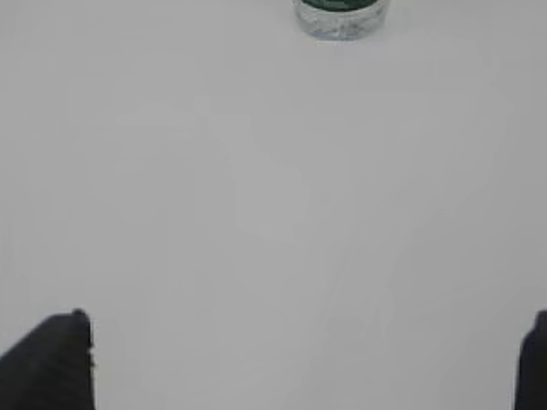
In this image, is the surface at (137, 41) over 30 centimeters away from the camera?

Yes.

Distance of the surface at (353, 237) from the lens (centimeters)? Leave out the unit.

43.3

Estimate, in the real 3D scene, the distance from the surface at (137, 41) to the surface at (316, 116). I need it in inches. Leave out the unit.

5.3

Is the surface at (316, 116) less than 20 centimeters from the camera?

No.

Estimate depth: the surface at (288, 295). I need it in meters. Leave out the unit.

0.415

